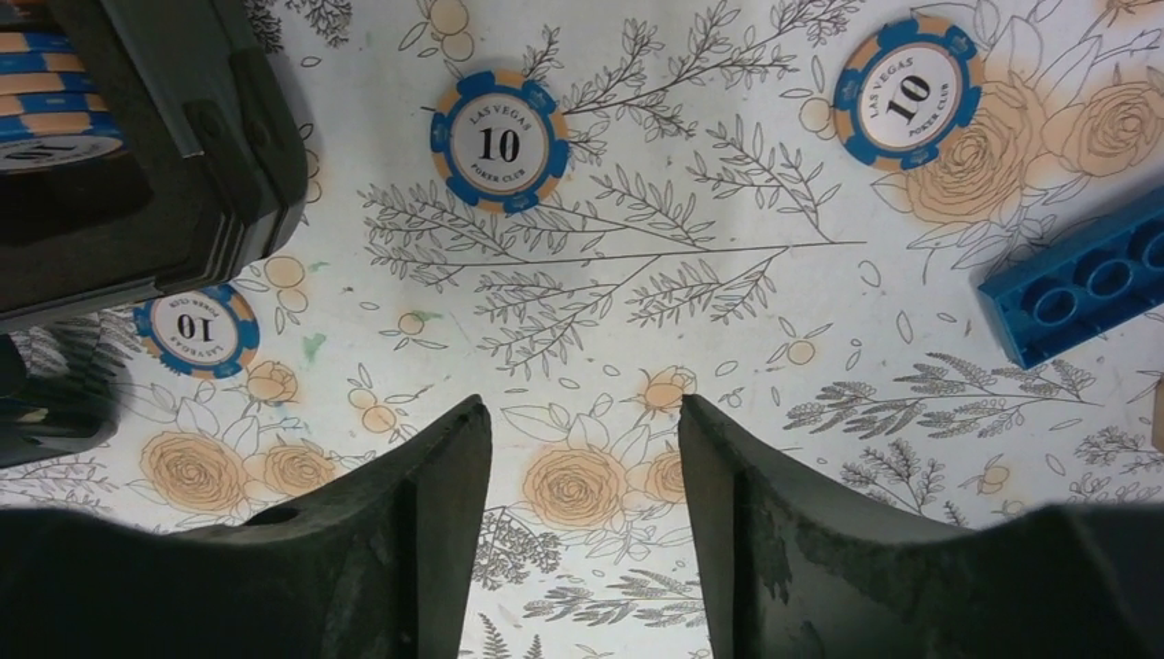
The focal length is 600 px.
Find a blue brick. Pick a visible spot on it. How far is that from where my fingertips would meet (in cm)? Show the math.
Where the fingertips would meet: at (584, 409), depth: about 14.9 cm
Blue brick: at (1079, 291), depth: about 18.3 cm
Ahead = object depth - fingertip depth = 18.3 - 14.9 = 3.4 cm
Right of the fingertips: about 15.5 cm
Down from the fingertips: about -3.2 cm
Distance = sqrt(ahead^2 + right^2 + down^2) = sqrt(3.4^2 + 15.5^2 + (-3.2)^2) = 16.2 cm
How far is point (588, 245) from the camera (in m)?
0.186
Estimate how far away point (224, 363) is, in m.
0.202
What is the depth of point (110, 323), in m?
0.199
